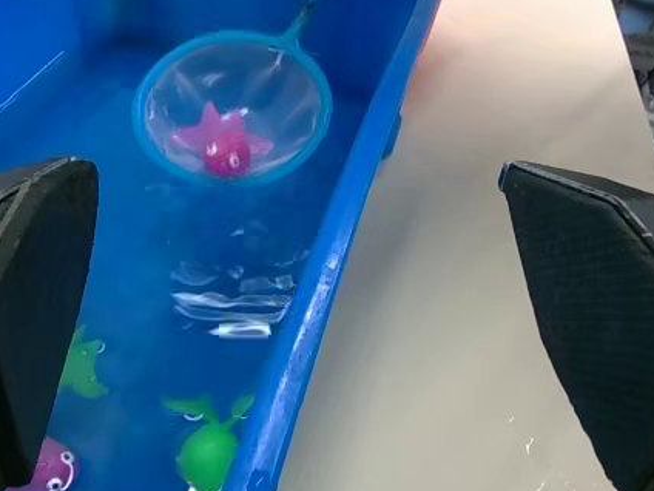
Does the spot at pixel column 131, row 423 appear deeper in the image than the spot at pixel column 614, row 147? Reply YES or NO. NO
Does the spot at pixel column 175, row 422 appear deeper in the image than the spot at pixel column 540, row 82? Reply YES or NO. NO
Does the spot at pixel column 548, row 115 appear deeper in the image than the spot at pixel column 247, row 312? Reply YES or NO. YES
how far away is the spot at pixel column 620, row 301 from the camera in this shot 2.9 inches, roughly.
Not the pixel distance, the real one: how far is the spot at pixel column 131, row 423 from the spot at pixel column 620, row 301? About 6.4 inches.
